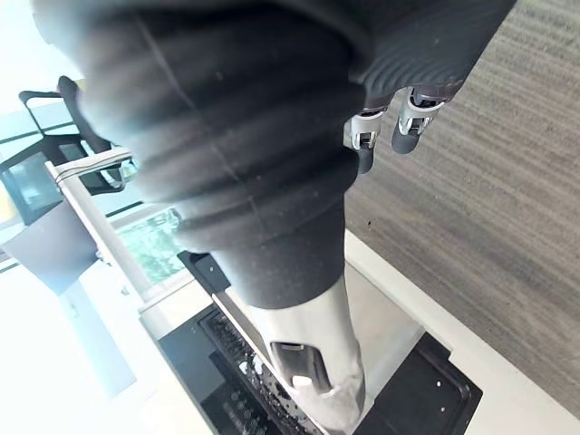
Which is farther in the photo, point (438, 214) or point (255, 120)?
point (438, 214)

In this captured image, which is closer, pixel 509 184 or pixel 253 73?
pixel 253 73

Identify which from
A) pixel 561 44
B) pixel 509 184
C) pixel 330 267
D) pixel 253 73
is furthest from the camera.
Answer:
pixel 509 184

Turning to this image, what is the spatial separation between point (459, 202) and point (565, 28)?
38.8 centimetres

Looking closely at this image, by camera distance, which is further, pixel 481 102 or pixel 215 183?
pixel 481 102

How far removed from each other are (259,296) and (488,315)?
96.9 centimetres

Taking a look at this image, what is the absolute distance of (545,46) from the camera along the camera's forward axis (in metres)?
0.476

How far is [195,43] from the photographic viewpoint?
0.041m

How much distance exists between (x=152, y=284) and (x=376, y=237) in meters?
0.751

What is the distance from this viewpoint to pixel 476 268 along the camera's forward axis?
76.2cm

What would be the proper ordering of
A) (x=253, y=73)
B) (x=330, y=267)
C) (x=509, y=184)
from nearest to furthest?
1. (x=253, y=73)
2. (x=330, y=267)
3. (x=509, y=184)

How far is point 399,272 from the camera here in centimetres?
96.2

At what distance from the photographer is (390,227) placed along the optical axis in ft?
2.988

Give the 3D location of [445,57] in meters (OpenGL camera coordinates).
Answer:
(0.046, 0.049, -0.077)

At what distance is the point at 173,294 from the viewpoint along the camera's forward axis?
0.807 meters

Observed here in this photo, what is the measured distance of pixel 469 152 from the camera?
0.650 metres

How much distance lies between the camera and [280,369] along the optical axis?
0.262 feet

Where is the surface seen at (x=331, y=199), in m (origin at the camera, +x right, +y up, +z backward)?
(0.011, 0.007, -0.061)

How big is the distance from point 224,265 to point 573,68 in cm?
71.5

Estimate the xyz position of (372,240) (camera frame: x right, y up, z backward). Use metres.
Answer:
(0.323, -0.040, -0.987)

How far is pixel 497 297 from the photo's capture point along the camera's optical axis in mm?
753

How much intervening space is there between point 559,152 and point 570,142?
25 mm

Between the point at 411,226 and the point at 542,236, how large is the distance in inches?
11.94
